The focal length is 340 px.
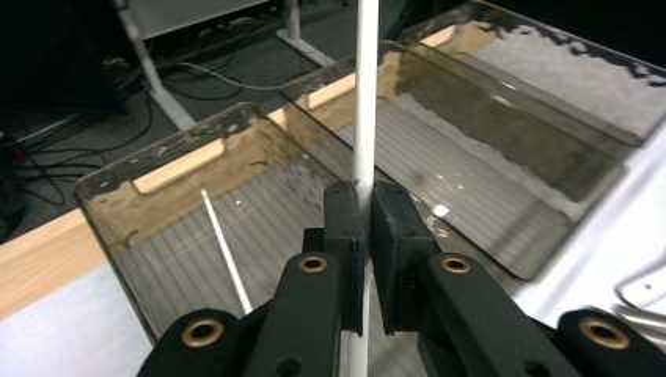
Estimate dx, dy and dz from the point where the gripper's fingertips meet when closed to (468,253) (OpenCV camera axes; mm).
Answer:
(80, 35, 111)

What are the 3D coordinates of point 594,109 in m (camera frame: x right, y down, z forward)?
(0.322, -0.098, 0.416)

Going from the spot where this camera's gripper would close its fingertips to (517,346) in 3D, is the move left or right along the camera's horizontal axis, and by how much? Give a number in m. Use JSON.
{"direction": "right", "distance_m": 0.018}

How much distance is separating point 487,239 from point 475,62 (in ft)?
1.00

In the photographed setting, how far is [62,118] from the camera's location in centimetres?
140.6

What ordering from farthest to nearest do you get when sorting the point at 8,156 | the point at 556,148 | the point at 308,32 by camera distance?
the point at 308,32 > the point at 8,156 > the point at 556,148

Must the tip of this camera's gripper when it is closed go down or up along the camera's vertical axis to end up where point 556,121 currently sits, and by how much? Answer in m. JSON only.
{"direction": "up", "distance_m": 0.067}

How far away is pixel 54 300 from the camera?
0.27 metres

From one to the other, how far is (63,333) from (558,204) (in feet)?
1.45

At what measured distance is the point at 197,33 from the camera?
1.83m

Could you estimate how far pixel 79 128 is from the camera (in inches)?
54.71

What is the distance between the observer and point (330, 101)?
0.39m

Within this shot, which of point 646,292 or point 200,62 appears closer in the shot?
point 646,292

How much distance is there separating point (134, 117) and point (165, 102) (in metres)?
0.14

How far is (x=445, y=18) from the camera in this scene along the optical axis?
437mm

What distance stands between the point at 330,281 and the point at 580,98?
19.28 inches

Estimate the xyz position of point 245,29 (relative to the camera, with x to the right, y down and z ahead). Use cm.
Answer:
(-48.9, -89.5, 190.0)

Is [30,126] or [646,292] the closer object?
[646,292]

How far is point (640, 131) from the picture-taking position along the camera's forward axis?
0.39 meters

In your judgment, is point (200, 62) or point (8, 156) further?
point (200, 62)

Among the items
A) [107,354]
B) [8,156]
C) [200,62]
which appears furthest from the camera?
[200,62]

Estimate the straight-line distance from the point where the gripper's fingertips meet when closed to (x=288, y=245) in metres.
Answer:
0.20

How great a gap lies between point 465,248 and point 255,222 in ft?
0.60

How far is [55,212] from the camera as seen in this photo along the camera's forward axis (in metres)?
1.12

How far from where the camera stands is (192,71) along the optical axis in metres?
1.64

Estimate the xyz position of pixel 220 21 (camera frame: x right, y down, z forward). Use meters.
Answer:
(-0.620, -0.925, 1.869)

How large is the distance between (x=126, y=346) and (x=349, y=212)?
250mm
